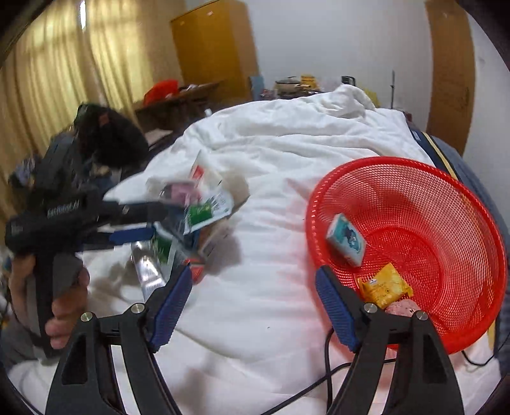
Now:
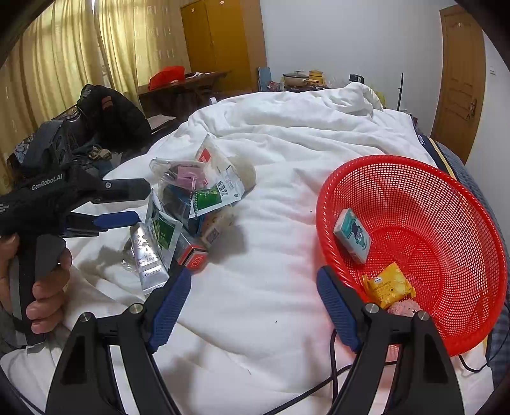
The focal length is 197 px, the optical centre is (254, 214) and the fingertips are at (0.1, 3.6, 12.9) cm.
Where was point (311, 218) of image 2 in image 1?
[302, 225]
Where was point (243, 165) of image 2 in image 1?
[235, 178]
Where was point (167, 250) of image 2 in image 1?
[166, 265]
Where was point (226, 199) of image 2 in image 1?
[217, 213]
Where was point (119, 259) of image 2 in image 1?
[124, 275]
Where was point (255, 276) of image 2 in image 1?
[250, 284]
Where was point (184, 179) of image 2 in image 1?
[177, 197]
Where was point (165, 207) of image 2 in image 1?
[162, 224]
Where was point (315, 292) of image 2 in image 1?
[308, 296]
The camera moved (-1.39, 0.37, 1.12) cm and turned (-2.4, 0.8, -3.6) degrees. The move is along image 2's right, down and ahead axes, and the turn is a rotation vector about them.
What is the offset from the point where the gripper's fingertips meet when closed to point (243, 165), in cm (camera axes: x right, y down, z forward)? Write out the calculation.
In image 1: (235, 178)
Lens distortion: small
With the camera's turn undone = (235, 178) rotated by (2.4, -0.8, 3.6) degrees = (235, 168)
Disparity in x = 235 - 243 = -8 px, too small to triangulate
Estimated depth ≈ 29.9 cm
Right of the camera ≈ -1.7 cm
Down from the camera ≈ -7.7 cm
From the fingertips = (right, down, depth) - fingertips = (-1.7, -7.7, 29.9) - (0.1, 3.6, 12.9) = (-1.8, -11.3, 17.0) cm
Is that point where the fingertips would close? no
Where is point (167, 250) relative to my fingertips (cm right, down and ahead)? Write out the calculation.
In image 1: (166, 265)
Lens distortion: small
With the camera's turn undone = (166, 265) rotated by (2.4, -0.8, 3.6) degrees = (161, 251)
Disparity in x = 161 - 167 = -6 px, too small to triangulate
Estimated depth ≈ 20.0 cm
Right of the camera ≈ -9.5 cm
Down from the camera ≈ 4.0 cm
From the fingertips = (right, down, depth) - fingertips = (-9.5, 4.0, 20.0) - (0.1, 3.6, 12.9) = (-9.6, 0.4, 7.1) cm
Is that point where the fingertips would close? no
